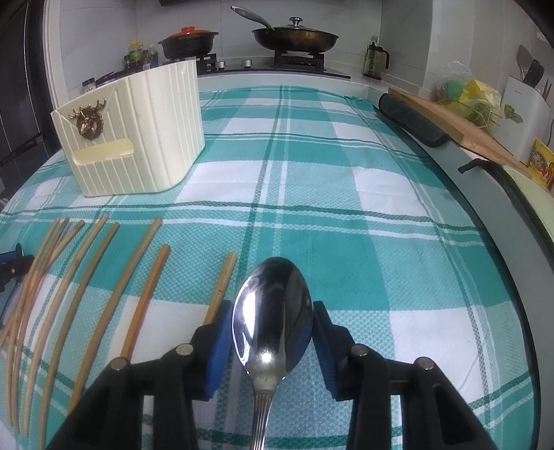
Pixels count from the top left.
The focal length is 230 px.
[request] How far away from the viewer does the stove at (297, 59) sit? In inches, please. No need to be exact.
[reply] 26
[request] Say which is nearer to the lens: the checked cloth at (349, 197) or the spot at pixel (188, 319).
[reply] spot at pixel (188, 319)
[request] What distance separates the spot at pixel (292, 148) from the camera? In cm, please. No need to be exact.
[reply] 28
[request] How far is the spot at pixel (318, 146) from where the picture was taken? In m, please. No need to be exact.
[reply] 0.29
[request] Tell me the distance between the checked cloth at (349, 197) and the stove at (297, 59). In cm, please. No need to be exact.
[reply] 73
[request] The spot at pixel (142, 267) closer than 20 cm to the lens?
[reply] Yep.
